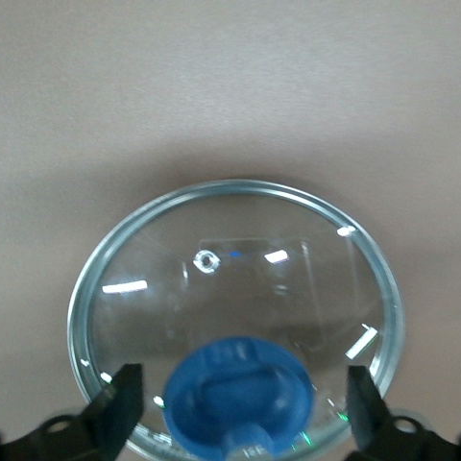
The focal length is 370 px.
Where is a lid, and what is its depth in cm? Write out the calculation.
Location: (251, 268)
Endpoints: (69, 319), (402, 319)
Size in the image = 402 - 69 = 333 px
Real size ~ 18.5 cm
Depth = focal length * real size / size in the image = 370 * 18.5 / 333 = 20.6 cm
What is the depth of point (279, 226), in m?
0.196
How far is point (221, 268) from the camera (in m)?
0.200
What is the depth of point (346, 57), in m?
0.178
